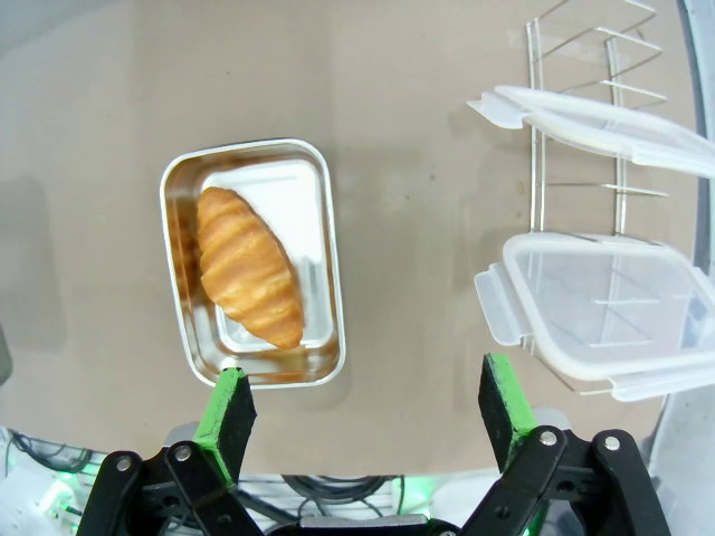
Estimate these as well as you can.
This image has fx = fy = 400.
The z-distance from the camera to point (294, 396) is fourteen inches.
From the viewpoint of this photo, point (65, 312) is fourteen inches away.
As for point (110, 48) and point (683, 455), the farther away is point (683, 455).
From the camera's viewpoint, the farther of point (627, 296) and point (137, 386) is point (137, 386).
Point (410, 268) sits thirteen inches from the camera.
